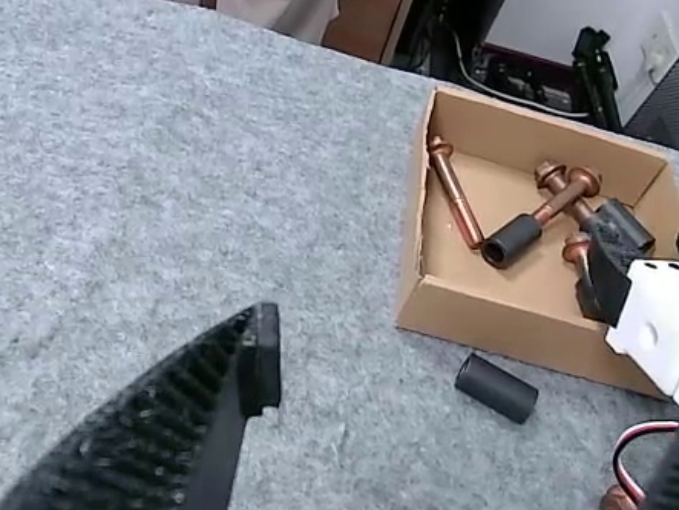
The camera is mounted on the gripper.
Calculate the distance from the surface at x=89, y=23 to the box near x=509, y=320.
approx. 13.0 in
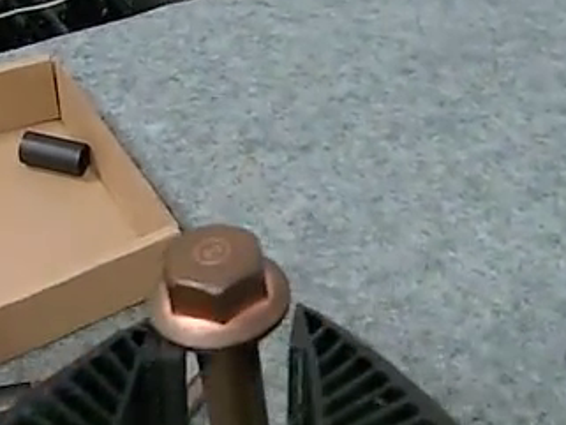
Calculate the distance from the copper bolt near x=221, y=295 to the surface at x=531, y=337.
approx. 12.0 in
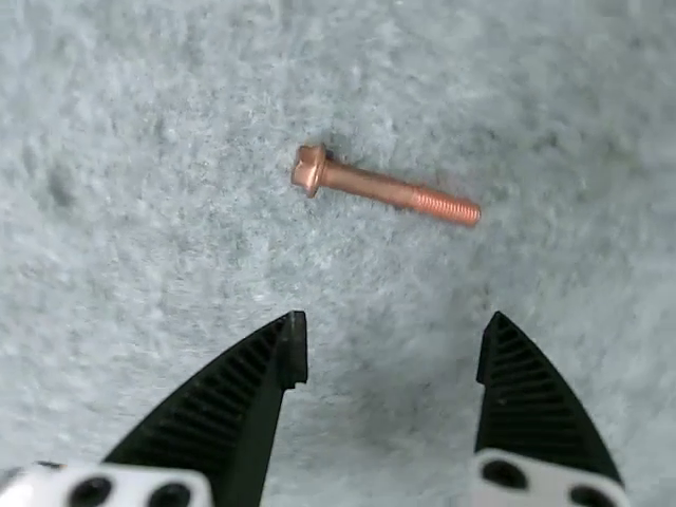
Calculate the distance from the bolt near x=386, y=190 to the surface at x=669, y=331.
approx. 6.0 in
